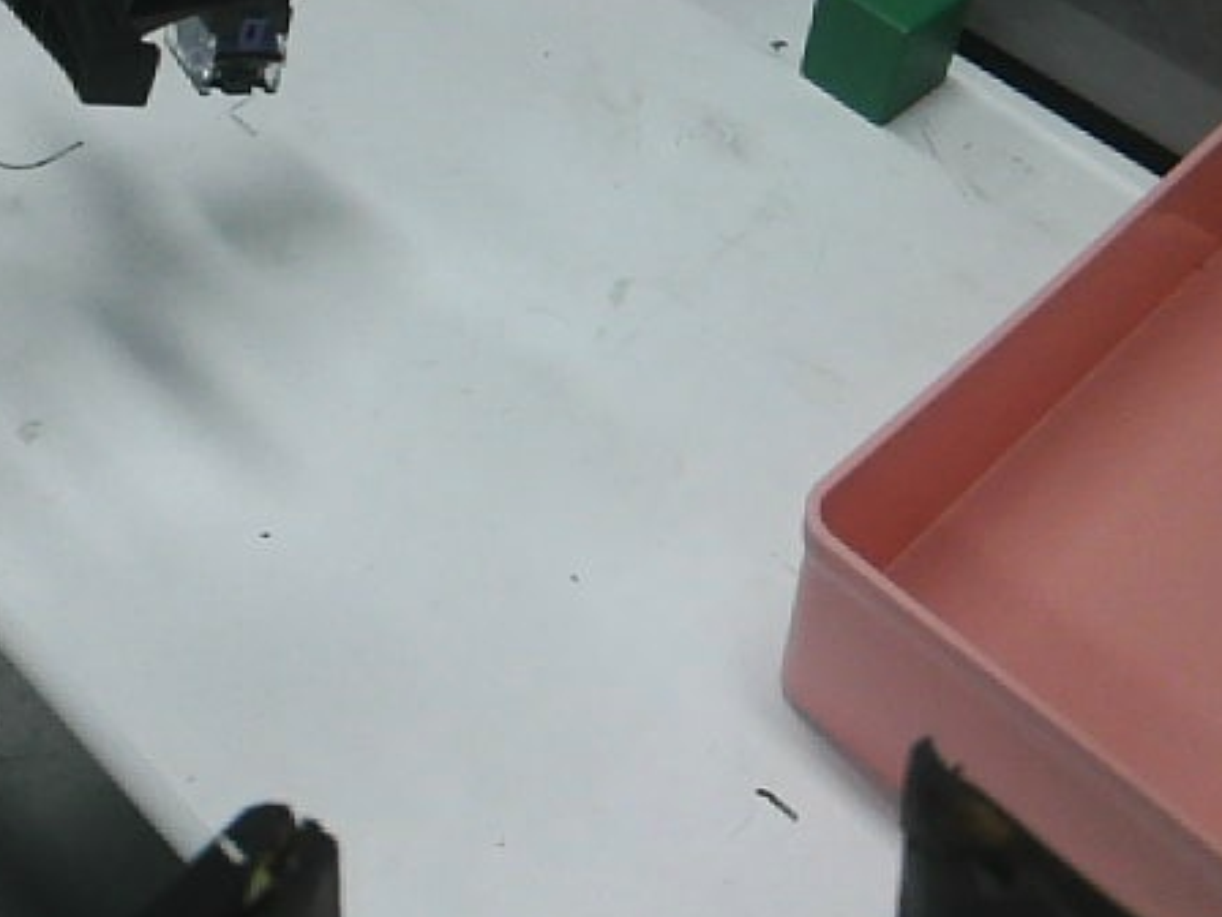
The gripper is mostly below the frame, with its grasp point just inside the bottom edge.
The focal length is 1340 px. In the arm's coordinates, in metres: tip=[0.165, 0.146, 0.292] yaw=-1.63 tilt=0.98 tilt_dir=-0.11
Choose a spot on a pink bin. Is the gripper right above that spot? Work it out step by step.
Pink bin: pixel (1146, 563)
Going straight down, the gripper lands: below the image
Error right in the image ≈ 0.211 m
Error up in the image ≈ 0.220 m
Image right, in the arm's axes = (cos(yaw), sin(yaw)) = (cos(-1.63), sin(-1.63)) = (-0.059, -0.998)
Image up, in the arm's axes = (-sin(yaw), cos(yaw)) = (0.998, -0.059)
Move = error right × image right + error up × image up = 0.211 × (-0.059, -0.998) + 0.220 × (0.998, -0.059) = (0.207, -0.224) m
New position = tip + move = (0.165, 0.146) + (0.207, -0.224) = (0.372, -0.078) m
Length of the move = √(0.207² + (-0.224)²) = 0.305 m
Lined up (within 0.02 m)? 0.305 ≥ 0.02, so no
